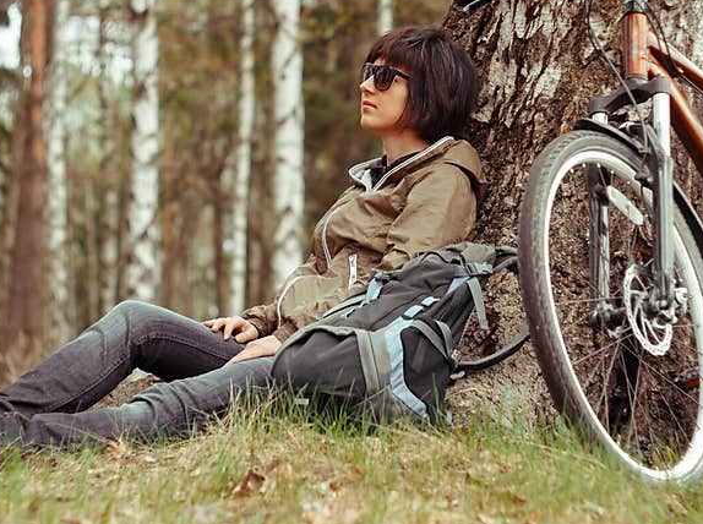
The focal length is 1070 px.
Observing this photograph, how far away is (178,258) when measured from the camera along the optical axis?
2545 centimetres

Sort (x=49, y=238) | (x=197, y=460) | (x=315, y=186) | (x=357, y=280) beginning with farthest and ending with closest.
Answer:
(x=315, y=186) → (x=49, y=238) → (x=357, y=280) → (x=197, y=460)

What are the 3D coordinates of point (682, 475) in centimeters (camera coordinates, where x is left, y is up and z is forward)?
(-91, -58, 293)

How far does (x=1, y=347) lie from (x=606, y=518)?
12027 mm

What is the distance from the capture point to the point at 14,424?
321 centimetres

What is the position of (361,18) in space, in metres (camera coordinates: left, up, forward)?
(-0.16, 3.77, 16.47)

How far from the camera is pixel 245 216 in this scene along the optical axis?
1464 cm

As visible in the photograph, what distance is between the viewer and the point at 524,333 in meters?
3.40

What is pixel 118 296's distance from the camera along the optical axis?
22969mm

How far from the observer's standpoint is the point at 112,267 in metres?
20.7

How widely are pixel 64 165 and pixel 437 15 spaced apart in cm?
556

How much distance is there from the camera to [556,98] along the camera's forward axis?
151 inches

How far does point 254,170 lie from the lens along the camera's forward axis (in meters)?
21.6

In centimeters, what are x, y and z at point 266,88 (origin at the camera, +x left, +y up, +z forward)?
(150, 306, 1884)

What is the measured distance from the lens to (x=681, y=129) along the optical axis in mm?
3264

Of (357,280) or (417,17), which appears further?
(417,17)

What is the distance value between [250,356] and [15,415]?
0.75 meters

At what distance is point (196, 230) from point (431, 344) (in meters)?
24.8

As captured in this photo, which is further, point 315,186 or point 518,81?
point 315,186

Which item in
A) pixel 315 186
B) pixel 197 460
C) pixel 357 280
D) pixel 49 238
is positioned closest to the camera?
pixel 197 460

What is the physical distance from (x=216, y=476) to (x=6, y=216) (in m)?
16.6

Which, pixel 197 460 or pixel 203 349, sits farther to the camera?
pixel 203 349

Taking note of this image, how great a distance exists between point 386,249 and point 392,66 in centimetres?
68
